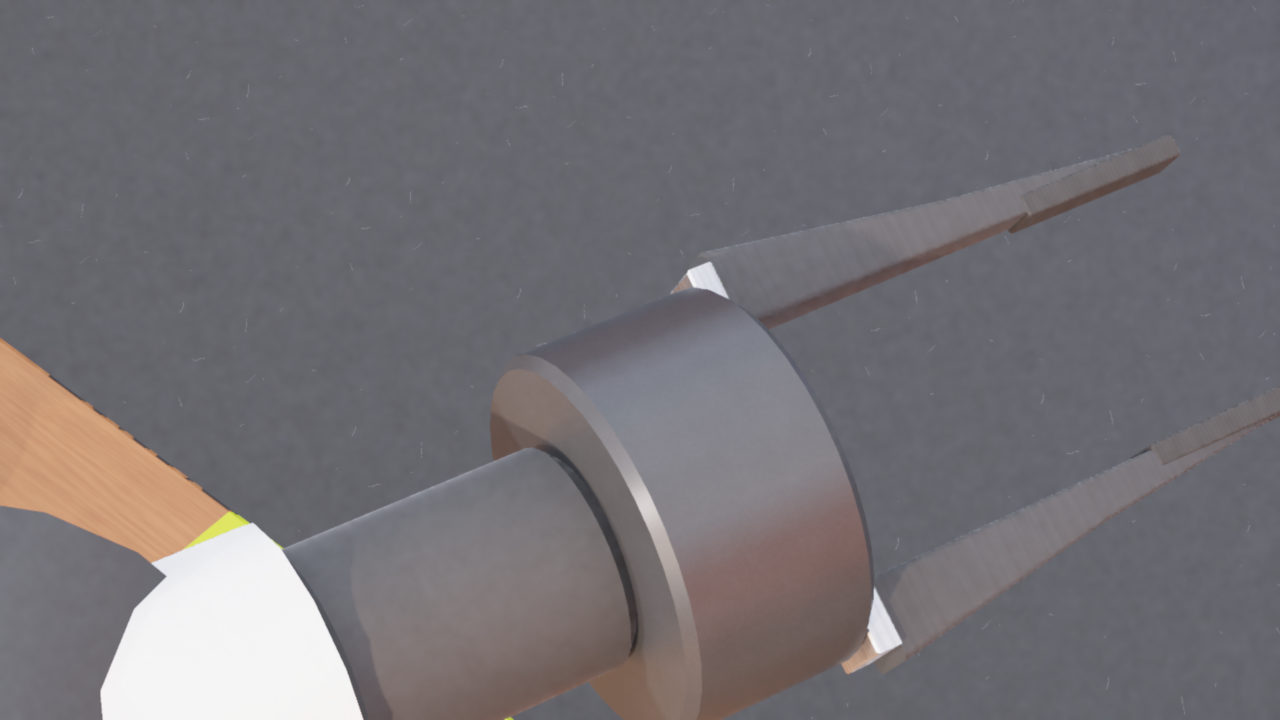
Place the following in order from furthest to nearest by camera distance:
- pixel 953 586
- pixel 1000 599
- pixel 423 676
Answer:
pixel 1000 599, pixel 953 586, pixel 423 676

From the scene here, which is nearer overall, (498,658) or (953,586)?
(498,658)

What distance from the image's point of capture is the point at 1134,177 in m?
0.620

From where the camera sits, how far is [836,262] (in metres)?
0.587

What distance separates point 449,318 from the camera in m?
1.853

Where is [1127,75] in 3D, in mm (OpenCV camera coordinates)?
(346, -202, 2022)

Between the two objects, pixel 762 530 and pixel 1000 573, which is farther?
pixel 1000 573

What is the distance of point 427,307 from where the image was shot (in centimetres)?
185.9

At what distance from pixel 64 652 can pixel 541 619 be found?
8.9 centimetres

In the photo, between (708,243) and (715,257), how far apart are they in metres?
1.326

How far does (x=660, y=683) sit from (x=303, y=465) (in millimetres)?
1240

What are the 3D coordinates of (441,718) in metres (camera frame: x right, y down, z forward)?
(-0.037, 0.067, 0.529)

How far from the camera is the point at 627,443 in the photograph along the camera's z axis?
1.730 ft

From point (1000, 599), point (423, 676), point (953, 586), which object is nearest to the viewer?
point (423, 676)

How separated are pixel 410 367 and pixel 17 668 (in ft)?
4.383

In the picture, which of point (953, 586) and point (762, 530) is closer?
point (762, 530)

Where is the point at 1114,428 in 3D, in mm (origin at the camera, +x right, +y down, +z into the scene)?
(301, 44, 1809)

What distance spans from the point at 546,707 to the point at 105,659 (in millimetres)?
1168

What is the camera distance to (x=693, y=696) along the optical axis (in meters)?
0.539

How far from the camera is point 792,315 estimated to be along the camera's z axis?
0.590 m

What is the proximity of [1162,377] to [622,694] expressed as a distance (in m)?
1.313

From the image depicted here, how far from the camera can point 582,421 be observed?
1.754 feet

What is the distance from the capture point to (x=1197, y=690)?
1.679 meters
